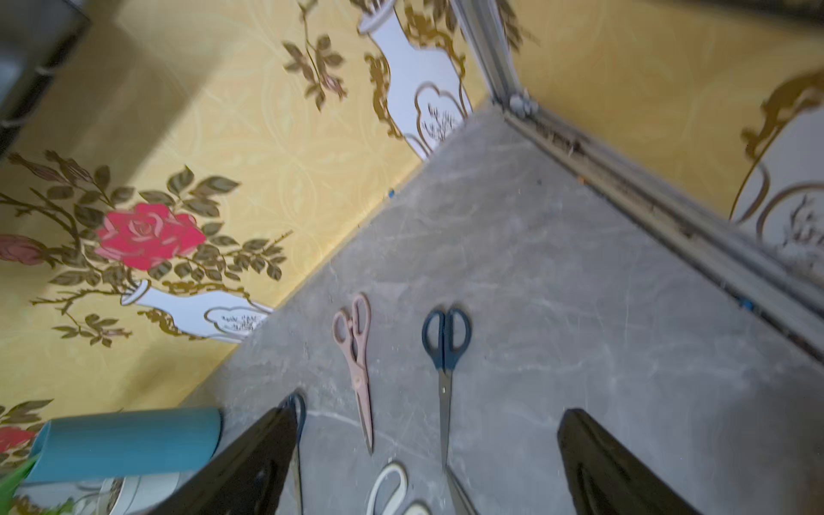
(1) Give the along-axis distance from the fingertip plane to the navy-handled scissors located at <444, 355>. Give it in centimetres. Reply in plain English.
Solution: The forward offset of the navy-handled scissors located at <444, 355> from the gripper's fingertips along the gripper's pointing direction is 20.9 cm.
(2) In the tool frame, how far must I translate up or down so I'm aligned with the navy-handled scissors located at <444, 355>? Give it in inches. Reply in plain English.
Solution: The up/down offset of the navy-handled scissors located at <444, 355> from the tool axis, in gripper coordinates, is 6.8 in down.
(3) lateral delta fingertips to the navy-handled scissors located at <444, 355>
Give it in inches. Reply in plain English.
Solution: The sideways correction needed to align the end effector with the navy-handled scissors located at <444, 355> is 1.1 in to the right.
